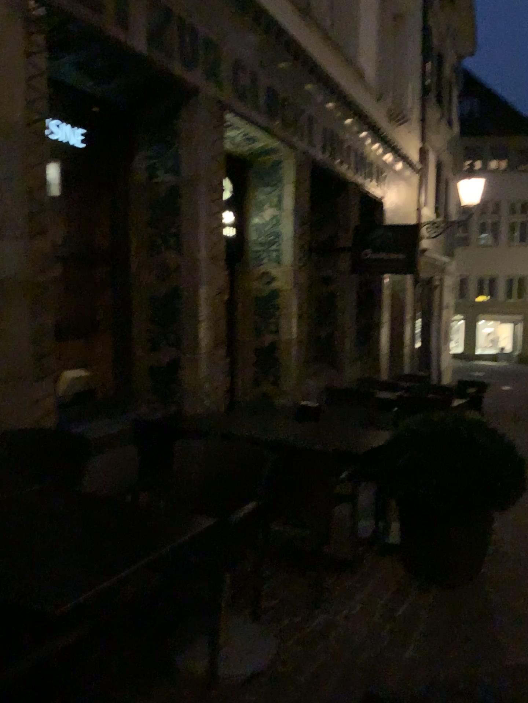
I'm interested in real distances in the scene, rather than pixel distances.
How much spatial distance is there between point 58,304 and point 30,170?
1.78 m

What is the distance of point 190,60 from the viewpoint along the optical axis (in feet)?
13.7

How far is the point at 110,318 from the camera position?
4.51 metres

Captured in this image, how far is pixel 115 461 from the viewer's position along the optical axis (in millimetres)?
3883

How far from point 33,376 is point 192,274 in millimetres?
1553

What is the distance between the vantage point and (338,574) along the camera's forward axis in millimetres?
3189

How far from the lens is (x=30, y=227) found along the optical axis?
113 inches

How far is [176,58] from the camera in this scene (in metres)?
3.97

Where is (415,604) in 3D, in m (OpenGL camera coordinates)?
(0.76, -1.29, -2.91)

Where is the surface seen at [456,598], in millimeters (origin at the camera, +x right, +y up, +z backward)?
(987, -1302, -2992)

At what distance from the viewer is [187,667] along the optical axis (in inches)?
85.7

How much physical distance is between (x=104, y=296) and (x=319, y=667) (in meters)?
3.09

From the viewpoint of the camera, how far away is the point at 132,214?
14.1ft

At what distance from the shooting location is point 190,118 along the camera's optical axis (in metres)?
4.15

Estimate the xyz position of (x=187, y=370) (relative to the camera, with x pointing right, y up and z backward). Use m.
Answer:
(-0.55, -0.20, -4.25)
